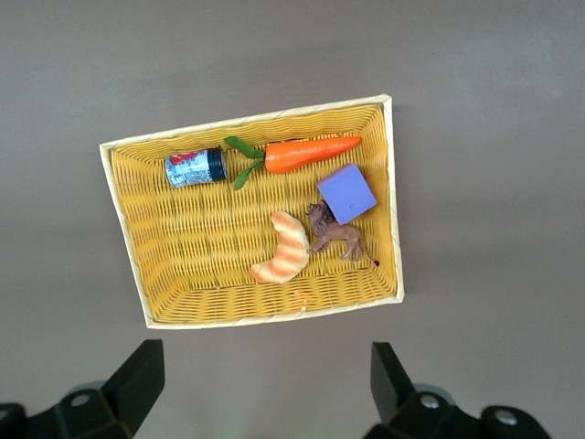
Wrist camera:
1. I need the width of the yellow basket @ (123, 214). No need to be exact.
Maybe 15 in.
